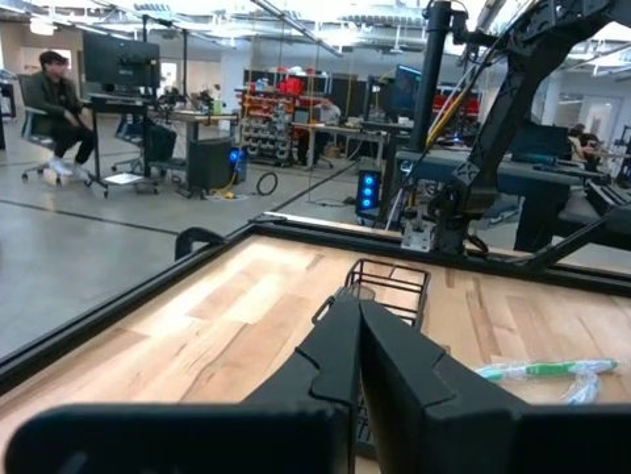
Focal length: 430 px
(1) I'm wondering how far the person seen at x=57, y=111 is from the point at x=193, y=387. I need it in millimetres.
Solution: Roughly 3756mm.
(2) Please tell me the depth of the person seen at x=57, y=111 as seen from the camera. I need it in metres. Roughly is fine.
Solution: Roughly 3.39m.
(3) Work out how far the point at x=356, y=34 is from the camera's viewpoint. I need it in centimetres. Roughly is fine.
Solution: Roughly 436cm.
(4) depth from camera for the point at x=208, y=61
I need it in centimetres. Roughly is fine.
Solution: Roughly 445cm.
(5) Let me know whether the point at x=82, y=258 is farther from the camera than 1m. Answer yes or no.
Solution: Yes.
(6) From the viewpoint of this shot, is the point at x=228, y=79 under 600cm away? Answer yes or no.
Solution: Yes.
